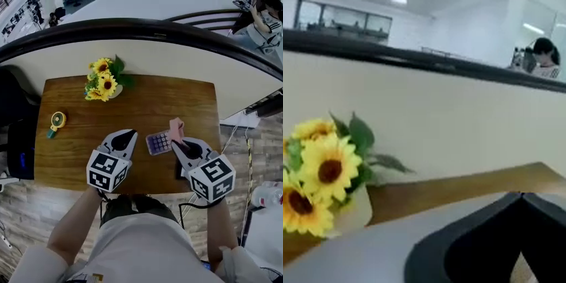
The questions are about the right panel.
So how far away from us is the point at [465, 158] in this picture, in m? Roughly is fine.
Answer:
0.54 m
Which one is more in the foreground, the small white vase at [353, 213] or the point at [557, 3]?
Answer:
the small white vase at [353, 213]
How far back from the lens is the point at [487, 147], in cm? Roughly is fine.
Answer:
55 cm
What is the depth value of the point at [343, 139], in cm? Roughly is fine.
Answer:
34 cm
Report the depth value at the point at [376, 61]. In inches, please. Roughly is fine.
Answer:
16 in
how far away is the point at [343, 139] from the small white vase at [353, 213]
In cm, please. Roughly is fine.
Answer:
12 cm
